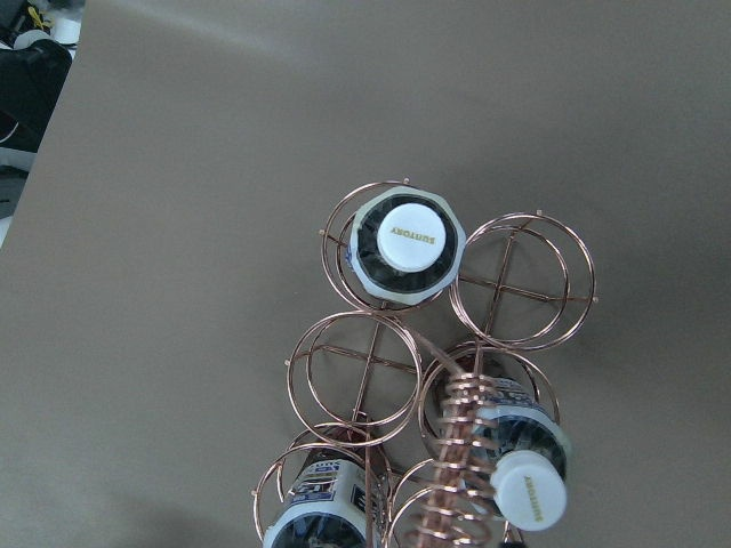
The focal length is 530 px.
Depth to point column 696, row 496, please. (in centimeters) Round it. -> About 42 cm from the camera.
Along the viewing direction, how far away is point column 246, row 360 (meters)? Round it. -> Close to 0.45 m.
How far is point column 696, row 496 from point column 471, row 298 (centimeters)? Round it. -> Around 23 cm, point to point.
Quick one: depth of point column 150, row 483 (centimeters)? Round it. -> Around 45 cm.
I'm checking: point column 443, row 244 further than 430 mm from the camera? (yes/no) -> No
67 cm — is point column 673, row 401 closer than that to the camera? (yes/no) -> Yes
